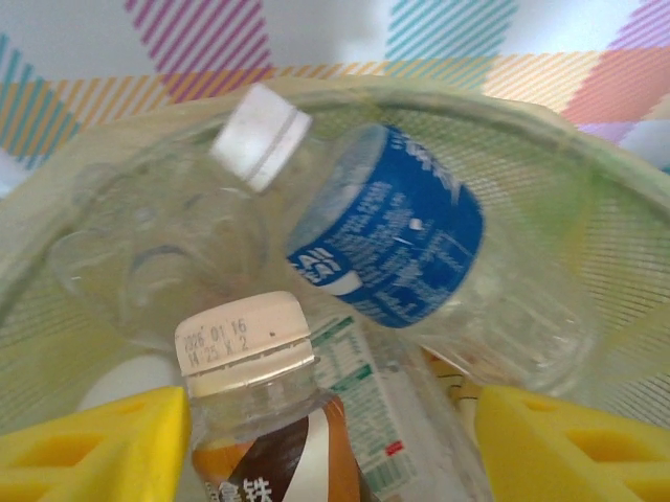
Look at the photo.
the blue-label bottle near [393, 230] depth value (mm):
126
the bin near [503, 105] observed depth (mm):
153
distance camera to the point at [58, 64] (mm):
300
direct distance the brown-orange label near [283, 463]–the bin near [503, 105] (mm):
141
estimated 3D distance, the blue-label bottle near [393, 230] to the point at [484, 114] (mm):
67
